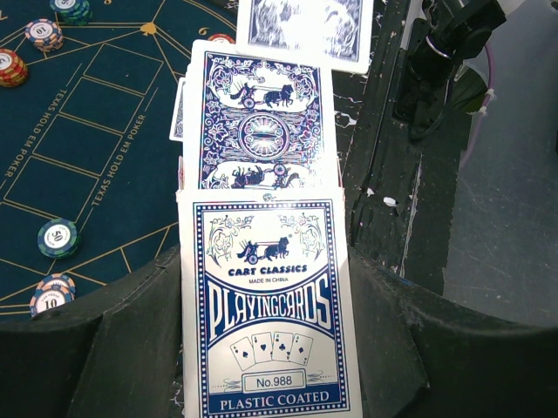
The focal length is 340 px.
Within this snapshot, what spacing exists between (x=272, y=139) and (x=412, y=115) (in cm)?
42.1

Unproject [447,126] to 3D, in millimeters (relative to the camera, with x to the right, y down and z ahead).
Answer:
(255, -124, 494)

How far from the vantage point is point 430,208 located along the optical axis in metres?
0.448

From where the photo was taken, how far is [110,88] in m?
0.448

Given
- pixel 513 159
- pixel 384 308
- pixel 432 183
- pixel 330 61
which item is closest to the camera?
pixel 384 308

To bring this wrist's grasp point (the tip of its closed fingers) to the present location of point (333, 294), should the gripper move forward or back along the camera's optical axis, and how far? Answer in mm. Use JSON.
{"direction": "back", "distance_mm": 22}

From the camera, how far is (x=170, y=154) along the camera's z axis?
0.428 meters

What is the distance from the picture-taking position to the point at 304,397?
0.217 feet

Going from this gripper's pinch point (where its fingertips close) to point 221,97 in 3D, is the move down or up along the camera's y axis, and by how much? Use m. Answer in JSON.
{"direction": "up", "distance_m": 0.065}

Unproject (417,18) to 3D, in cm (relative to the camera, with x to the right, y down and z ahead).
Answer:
(23.7, -31.7, 55.4)

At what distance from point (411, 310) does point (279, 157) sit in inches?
3.06

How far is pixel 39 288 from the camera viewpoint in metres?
0.355

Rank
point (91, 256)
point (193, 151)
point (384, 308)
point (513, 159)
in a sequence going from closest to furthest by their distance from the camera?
point (384, 308), point (193, 151), point (91, 256), point (513, 159)

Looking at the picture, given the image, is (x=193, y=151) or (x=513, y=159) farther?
(x=513, y=159)

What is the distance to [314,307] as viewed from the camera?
82 millimetres

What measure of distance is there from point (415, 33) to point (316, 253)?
1.803 feet

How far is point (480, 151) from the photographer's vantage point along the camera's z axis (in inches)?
19.20

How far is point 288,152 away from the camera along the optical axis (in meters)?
0.137

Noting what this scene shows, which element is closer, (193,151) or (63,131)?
(193,151)

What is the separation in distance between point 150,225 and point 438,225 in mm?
360

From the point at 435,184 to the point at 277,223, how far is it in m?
0.399

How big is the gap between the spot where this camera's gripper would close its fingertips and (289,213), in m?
0.027

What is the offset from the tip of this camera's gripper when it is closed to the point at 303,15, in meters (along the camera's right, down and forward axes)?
(0.016, -0.106, 0.001)

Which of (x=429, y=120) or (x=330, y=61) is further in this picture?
(x=429, y=120)

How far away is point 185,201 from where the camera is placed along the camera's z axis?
0.126 m

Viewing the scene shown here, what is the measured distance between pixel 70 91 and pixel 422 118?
48.1cm

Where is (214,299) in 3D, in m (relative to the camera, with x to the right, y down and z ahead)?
(-0.015, 0.022, 0.088)
